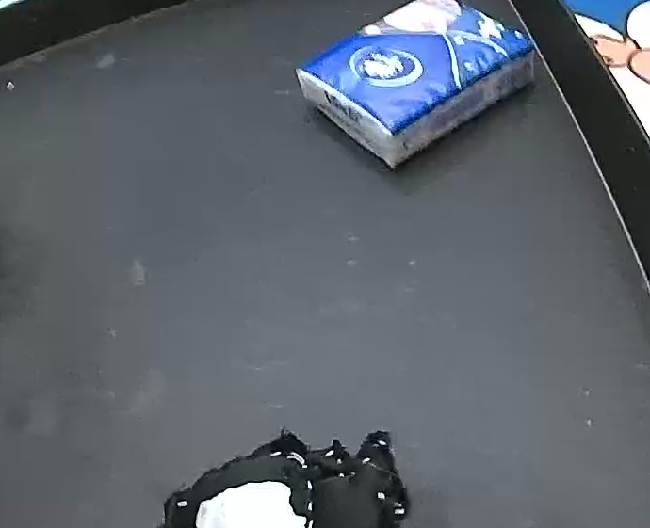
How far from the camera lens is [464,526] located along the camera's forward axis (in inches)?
6.17

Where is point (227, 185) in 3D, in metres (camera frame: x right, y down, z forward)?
(-0.033, -0.028, 0.243)

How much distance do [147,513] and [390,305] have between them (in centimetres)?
8.9

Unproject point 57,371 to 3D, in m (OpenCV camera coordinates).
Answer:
(-0.083, 0.032, 0.205)

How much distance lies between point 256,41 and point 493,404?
0.630 ft

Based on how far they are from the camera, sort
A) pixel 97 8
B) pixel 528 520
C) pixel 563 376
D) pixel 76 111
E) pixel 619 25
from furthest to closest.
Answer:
pixel 97 8
pixel 76 111
pixel 619 25
pixel 563 376
pixel 528 520

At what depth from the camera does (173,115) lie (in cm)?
27.4

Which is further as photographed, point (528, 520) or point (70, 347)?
point (70, 347)

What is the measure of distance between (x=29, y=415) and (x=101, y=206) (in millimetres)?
86

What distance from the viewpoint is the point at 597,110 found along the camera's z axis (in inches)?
8.47

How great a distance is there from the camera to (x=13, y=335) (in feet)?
0.717

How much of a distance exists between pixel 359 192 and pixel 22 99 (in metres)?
0.184

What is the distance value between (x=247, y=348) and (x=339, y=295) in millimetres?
31

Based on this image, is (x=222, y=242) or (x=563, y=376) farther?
(x=222, y=242)

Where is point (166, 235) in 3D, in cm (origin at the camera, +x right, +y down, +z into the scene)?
(-5.3, -1.0, 23.3)

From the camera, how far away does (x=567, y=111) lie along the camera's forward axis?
0.238m

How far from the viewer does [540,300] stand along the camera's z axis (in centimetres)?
19.4

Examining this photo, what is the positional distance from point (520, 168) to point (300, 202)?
73mm

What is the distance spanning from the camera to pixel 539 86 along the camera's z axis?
24.9cm

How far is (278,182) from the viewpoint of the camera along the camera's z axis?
0.240 meters

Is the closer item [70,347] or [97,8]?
[70,347]

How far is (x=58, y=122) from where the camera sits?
29.0cm

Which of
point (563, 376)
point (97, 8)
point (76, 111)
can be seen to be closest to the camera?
point (563, 376)
